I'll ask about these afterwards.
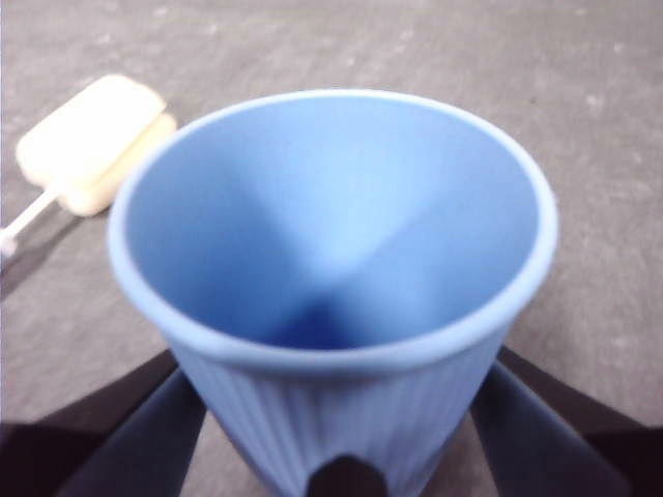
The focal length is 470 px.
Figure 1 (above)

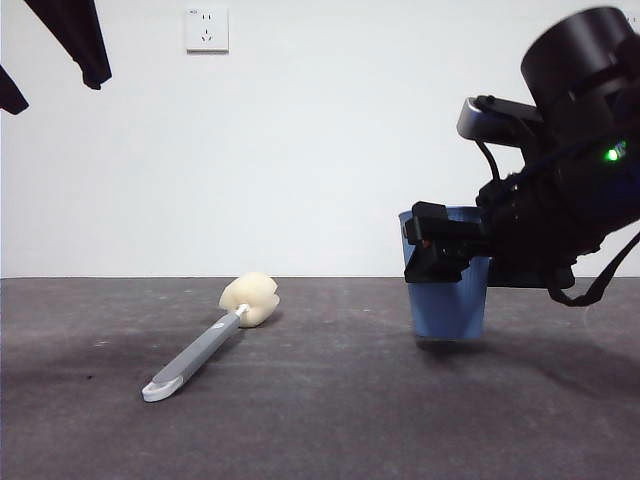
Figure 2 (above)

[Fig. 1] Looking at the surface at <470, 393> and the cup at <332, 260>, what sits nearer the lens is the surface at <470, 393>.
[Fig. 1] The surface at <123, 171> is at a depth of 257 mm.
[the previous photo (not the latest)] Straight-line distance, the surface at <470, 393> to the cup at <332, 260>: 59 mm.
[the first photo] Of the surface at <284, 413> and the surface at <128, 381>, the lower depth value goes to the surface at <284, 413>.
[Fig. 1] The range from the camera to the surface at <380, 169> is 112 mm.
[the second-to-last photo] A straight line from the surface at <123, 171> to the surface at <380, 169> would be 195 mm long.
